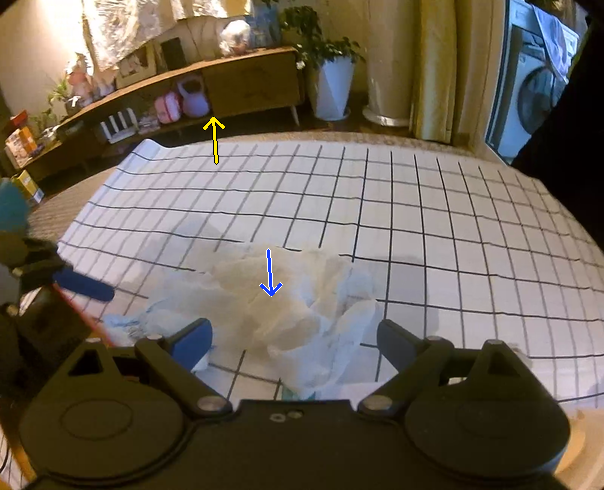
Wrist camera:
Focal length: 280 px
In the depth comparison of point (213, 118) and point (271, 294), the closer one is point (271, 294).
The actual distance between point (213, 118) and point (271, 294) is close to 152.0 centimetres.
